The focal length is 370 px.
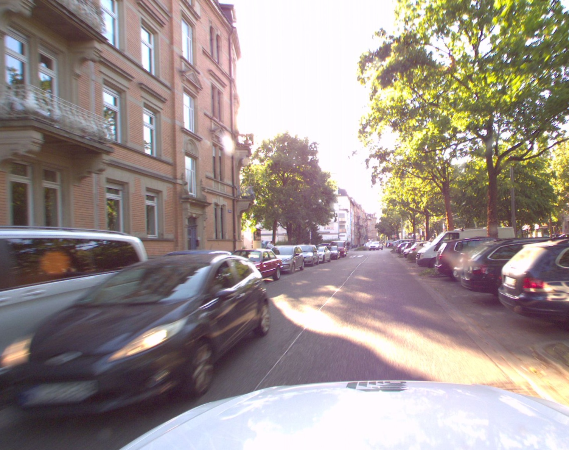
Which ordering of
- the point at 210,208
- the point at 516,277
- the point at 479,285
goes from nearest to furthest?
the point at 516,277, the point at 479,285, the point at 210,208

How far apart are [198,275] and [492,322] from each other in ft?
17.6

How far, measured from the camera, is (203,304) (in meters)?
4.48

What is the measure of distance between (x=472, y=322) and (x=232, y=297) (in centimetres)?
432

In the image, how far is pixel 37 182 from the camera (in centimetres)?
1280

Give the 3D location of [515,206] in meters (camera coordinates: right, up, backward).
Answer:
(17.32, 1.44, -24.56)

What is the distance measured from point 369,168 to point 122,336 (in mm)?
25427

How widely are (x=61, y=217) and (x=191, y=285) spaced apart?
30.4 feet

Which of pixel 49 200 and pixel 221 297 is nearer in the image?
pixel 221 297

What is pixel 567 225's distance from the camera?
54.6 m

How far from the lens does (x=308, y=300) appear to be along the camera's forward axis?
989 cm

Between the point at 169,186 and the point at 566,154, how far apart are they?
3760 cm

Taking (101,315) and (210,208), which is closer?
(101,315)

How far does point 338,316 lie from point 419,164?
14218 mm

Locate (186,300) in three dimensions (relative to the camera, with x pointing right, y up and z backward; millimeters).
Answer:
(-1033, -843, -4458)

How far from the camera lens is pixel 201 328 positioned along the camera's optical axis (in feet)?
14.0

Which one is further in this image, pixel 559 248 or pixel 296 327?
pixel 296 327

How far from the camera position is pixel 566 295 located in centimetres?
468

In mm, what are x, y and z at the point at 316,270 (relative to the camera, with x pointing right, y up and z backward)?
(1904, -2567, -20839)

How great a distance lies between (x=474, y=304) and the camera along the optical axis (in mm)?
7762

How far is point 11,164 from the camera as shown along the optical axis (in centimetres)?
1191

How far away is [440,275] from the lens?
14.0m

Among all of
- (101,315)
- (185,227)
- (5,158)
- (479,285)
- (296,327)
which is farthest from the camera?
(185,227)
